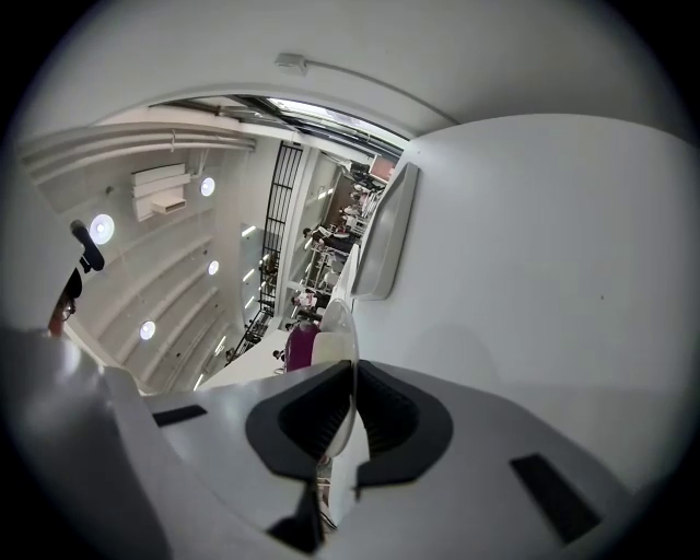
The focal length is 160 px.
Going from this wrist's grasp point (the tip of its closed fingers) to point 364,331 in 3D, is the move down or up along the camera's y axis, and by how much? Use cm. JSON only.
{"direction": "down", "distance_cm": 7.0}

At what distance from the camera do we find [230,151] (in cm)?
351.6

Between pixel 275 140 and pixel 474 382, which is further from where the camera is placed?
pixel 275 140

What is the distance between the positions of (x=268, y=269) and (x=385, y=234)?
238.59 inches

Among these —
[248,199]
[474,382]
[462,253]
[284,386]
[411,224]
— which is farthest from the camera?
[248,199]

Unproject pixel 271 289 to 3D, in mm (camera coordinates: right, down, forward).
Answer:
(-3090, 350, 5924)

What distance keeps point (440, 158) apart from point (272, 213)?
18.714 ft

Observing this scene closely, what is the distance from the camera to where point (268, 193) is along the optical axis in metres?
4.51

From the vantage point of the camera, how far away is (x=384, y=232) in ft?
1.55

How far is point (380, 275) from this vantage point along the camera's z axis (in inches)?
12.03

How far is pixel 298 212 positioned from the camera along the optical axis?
483.8 centimetres

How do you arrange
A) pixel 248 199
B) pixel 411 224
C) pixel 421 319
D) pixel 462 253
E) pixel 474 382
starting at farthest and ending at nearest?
pixel 248 199, pixel 411 224, pixel 421 319, pixel 462 253, pixel 474 382

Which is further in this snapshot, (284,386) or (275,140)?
(275,140)

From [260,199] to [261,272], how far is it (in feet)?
8.43

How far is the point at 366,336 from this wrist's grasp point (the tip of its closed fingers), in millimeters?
265

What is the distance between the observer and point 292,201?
4.67 metres

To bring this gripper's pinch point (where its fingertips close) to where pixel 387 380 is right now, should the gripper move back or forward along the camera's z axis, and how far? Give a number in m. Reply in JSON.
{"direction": "back", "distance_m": 0.031}

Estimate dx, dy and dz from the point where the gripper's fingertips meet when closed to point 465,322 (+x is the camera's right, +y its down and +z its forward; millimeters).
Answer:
(110, -15, 25)

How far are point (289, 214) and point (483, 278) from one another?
18.204 feet

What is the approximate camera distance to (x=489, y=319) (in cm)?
10.8

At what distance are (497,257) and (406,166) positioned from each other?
39.5 cm

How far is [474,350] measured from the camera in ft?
0.37

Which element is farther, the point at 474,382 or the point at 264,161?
the point at 264,161

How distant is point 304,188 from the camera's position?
4537 millimetres

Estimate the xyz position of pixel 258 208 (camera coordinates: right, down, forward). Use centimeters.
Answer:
(-305.1, -233.1, 468.7)

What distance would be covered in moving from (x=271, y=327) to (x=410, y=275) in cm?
663.3

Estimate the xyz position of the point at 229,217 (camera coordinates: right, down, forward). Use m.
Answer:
(-3.972, -2.028, 4.390)
